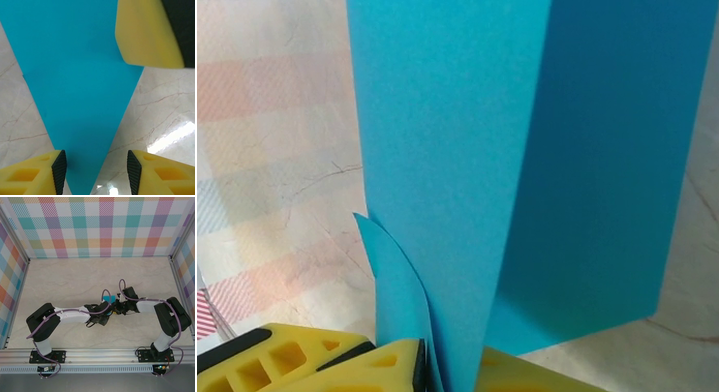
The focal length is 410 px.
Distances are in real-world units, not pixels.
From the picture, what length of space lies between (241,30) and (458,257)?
17.8 cm

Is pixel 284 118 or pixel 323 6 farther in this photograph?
pixel 284 118

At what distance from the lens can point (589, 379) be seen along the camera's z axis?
95 millimetres

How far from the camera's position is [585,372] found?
0.313 feet

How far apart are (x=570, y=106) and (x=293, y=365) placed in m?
0.131

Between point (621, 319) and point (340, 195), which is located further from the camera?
point (340, 195)

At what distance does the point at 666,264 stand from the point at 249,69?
0.639 feet

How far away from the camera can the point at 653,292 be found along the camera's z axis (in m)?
0.075

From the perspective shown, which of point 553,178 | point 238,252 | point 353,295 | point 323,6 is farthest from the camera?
point 238,252

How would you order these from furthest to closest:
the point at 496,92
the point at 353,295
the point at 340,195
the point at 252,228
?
the point at 252,228, the point at 353,295, the point at 340,195, the point at 496,92

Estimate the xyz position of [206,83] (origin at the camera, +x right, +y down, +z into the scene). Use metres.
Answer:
(-0.165, -0.074, 0.254)

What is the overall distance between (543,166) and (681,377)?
4.8 cm

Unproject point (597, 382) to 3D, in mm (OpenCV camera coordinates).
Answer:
(32, 43, 94)

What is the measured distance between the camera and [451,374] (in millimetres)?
69

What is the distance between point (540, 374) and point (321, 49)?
0.121 m

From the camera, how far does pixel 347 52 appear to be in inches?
4.94

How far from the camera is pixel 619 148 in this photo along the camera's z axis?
67 mm

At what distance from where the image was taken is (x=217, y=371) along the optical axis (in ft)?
0.411

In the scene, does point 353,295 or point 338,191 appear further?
point 353,295

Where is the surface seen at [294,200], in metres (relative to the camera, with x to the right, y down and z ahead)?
(-0.082, 0.002, 0.199)

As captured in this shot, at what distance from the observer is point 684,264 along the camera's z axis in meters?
0.072

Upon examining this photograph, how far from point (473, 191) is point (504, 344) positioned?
0.181 ft

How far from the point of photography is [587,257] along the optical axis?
3.05 inches
